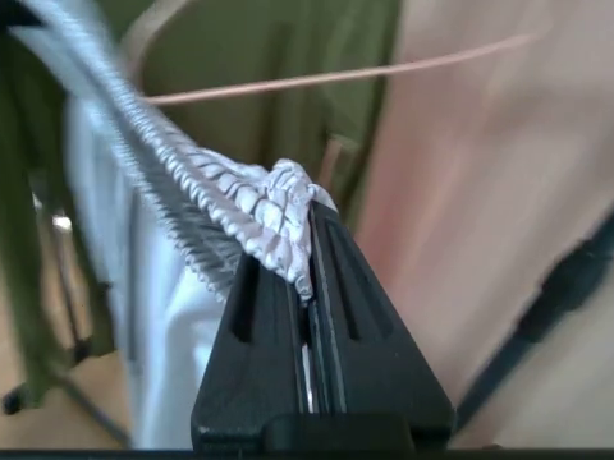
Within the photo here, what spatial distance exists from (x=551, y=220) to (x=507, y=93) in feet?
0.556

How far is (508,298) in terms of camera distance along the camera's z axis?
62.2cm

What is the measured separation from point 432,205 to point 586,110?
8.27 inches

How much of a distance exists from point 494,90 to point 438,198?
161mm

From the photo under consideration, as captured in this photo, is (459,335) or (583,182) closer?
(583,182)

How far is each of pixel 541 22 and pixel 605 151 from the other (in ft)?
0.518

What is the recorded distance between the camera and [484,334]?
67.2 cm

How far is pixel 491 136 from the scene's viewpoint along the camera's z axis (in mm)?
536

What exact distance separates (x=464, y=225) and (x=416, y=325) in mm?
211

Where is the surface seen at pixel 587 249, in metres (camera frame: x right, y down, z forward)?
(0.195, 0.014, 0.307)

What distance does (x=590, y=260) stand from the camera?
306 mm

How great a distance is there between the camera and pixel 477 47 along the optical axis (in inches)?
19.57

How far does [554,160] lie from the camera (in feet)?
1.678

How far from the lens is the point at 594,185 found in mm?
509

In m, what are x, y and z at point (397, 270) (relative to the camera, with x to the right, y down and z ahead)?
(0.147, 0.067, 0.699)

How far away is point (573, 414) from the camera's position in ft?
2.178

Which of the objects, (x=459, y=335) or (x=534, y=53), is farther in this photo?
(x=459, y=335)

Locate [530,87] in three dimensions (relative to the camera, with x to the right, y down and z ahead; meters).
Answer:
(0.249, -0.160, 0.489)

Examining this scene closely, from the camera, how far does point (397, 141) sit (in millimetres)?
597

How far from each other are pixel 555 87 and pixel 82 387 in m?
1.037
